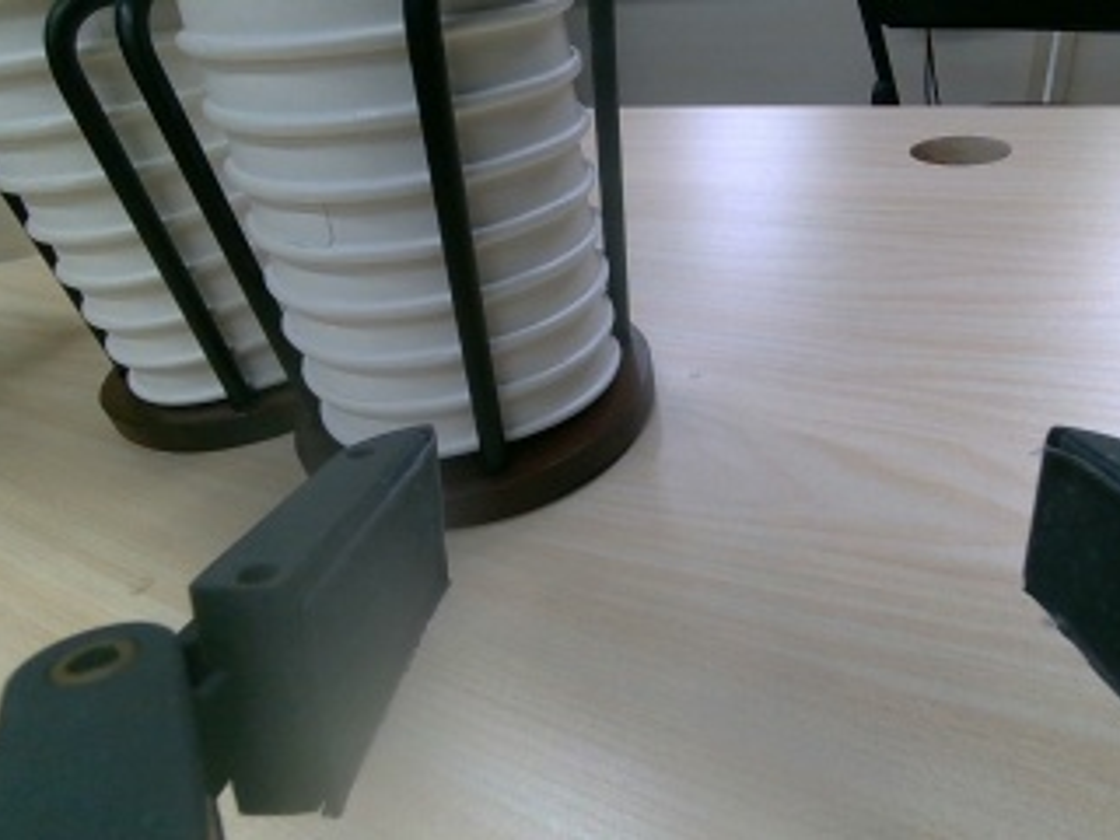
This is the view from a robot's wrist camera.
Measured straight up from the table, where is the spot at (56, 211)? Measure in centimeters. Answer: 7.7
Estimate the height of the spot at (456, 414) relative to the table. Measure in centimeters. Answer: 2.9
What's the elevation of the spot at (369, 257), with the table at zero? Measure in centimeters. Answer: 7.2
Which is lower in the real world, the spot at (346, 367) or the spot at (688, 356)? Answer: spot at (688, 356)
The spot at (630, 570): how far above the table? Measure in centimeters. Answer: 0.0
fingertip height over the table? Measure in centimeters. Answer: 6.0
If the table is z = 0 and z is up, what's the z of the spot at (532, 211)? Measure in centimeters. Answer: 7.3
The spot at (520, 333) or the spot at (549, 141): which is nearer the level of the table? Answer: spot at (520, 333)
